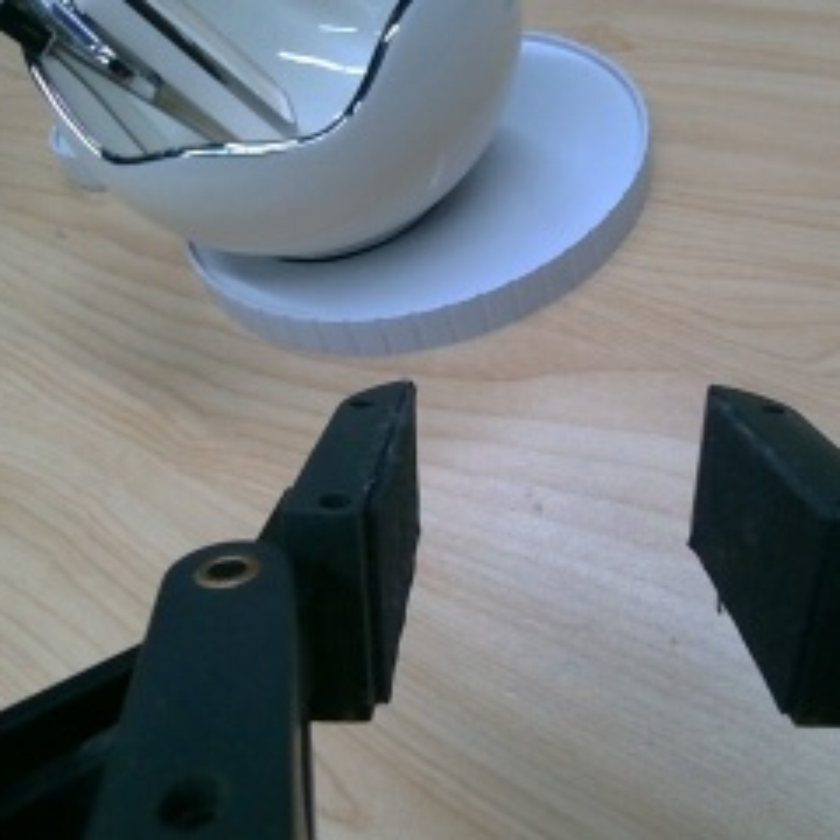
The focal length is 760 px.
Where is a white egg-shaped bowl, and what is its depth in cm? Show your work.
Location: (309, 197)
Opposite edges: (89, 173), (500, 106)
Apparent span = √((500 − 89)² + (173 − 106)²) = 416 px
Physical span ≈ 11.2 cm
Depth = focal length × physical span ÷ apparent span = 760 × 11.2 ÷ 416 = 20.5 cm
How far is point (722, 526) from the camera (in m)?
0.099
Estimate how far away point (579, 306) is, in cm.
23.0
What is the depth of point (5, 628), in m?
0.196
